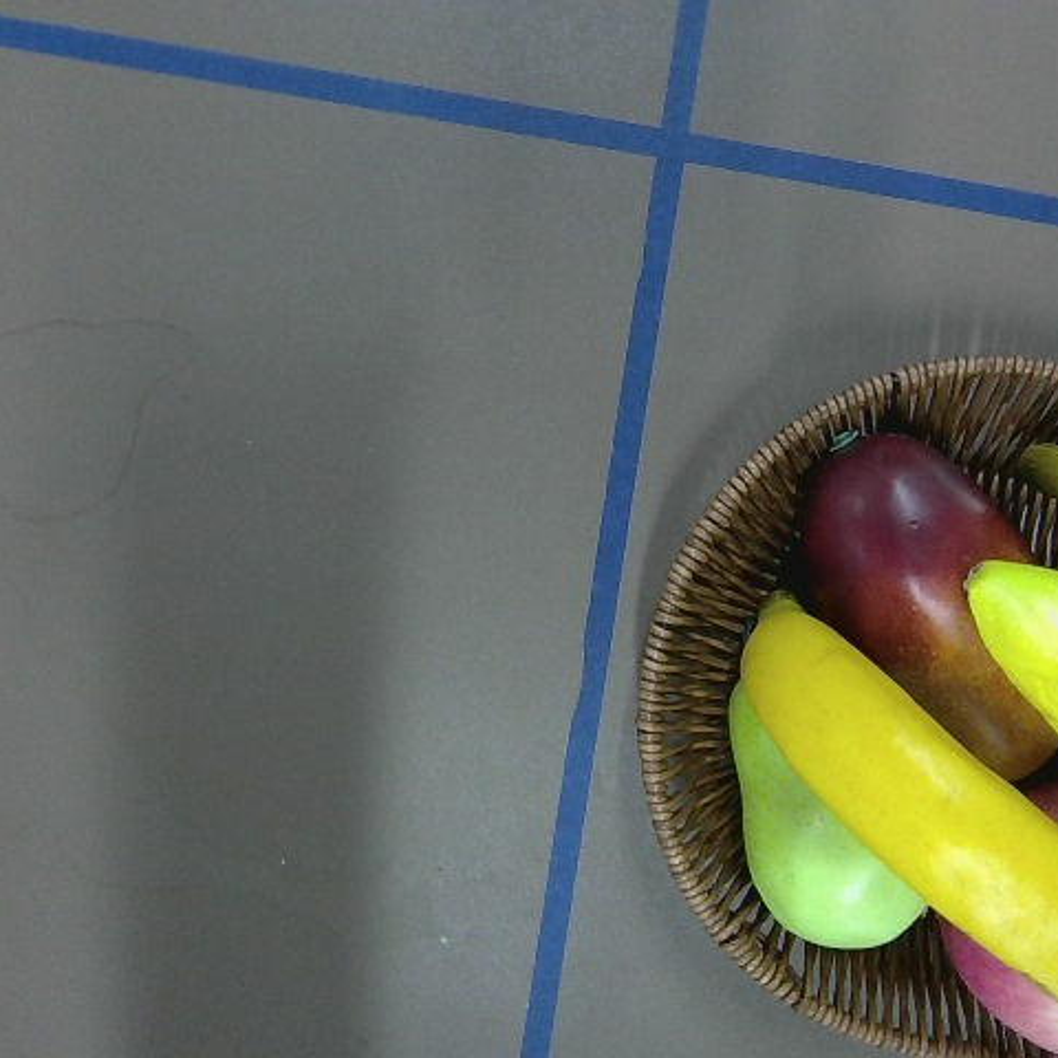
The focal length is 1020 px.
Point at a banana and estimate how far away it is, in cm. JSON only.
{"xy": [942, 821], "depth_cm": 26.3}
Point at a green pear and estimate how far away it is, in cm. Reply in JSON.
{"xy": [821, 880], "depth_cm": 30.7}
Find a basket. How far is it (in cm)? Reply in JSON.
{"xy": [898, 997], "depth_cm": 34.1}
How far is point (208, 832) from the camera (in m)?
0.360
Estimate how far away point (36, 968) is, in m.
0.359
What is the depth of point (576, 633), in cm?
36.5
